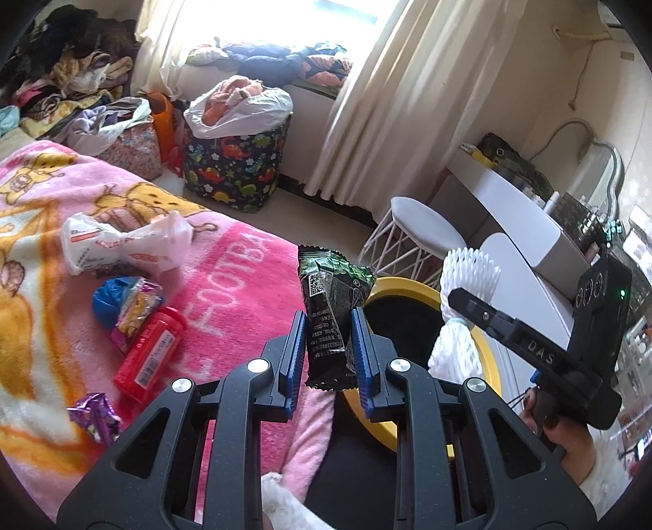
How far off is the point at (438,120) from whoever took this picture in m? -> approx. 1.020 m
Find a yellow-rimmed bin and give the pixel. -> (407,287)
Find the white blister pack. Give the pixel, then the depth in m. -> not in this picture
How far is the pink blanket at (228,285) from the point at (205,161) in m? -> approx. 0.979 m
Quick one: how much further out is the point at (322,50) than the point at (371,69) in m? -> approx. 0.174 m
